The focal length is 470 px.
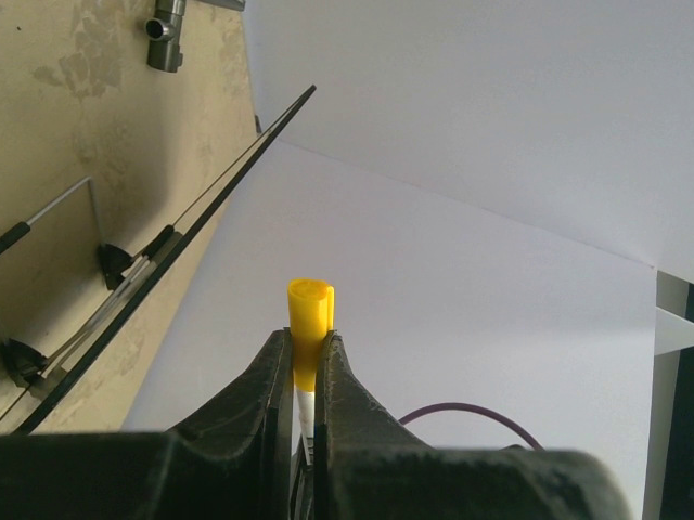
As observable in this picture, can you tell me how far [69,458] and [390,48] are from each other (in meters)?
0.757

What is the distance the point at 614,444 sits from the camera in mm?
887

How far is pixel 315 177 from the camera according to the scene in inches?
40.26

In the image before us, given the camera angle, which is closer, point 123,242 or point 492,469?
point 492,469

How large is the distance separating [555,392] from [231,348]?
2.078 ft

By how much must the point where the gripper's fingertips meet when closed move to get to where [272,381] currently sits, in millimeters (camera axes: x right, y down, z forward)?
(-3, 0, -49)

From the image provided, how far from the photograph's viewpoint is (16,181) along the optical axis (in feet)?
1.231

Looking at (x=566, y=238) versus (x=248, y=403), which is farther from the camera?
(x=566, y=238)

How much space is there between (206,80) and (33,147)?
1.072 feet

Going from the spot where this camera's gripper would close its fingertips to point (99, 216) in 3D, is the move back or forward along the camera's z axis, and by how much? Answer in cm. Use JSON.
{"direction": "forward", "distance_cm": 36.2}

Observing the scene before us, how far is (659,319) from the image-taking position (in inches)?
44.17

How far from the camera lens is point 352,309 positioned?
0.930 m

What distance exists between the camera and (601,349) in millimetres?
948

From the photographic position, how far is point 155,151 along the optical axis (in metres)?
0.586

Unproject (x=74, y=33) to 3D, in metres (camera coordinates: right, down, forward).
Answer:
(-0.229, -0.190, 0.381)

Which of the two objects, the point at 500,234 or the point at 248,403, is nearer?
the point at 248,403

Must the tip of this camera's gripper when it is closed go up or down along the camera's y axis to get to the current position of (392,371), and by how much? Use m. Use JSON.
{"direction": "down", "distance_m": 0.188}

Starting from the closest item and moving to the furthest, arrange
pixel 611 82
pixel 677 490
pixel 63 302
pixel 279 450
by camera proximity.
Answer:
1. pixel 279 450
2. pixel 63 302
3. pixel 611 82
4. pixel 677 490

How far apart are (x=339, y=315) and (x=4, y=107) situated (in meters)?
0.671

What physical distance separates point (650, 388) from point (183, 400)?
905mm

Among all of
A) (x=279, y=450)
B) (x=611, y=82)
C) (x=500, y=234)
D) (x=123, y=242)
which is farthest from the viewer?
(x=500, y=234)

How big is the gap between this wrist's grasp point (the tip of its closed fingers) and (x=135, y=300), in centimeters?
14.8

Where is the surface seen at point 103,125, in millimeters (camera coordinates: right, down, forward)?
(-246, -136, 461)

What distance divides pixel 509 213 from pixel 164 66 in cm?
75.6

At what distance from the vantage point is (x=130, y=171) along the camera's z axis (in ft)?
1.784

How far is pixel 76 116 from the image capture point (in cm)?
41.9

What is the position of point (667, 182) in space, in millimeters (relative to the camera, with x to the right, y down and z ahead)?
(521, -126, 769)
